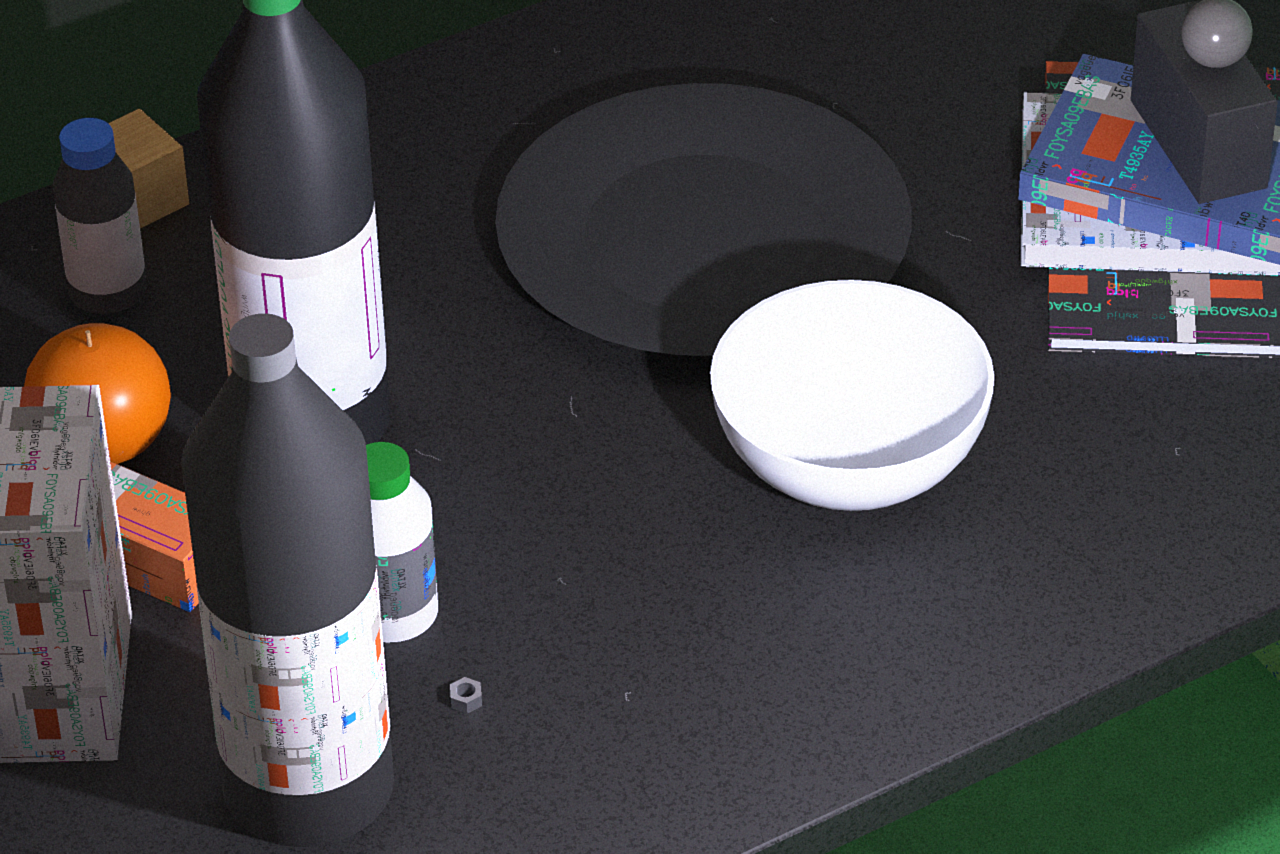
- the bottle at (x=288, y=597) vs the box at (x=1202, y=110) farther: box
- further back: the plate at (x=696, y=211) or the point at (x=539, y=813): plate at (x=696, y=211)
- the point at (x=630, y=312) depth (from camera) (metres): 2.38
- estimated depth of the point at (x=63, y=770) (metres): 2.15
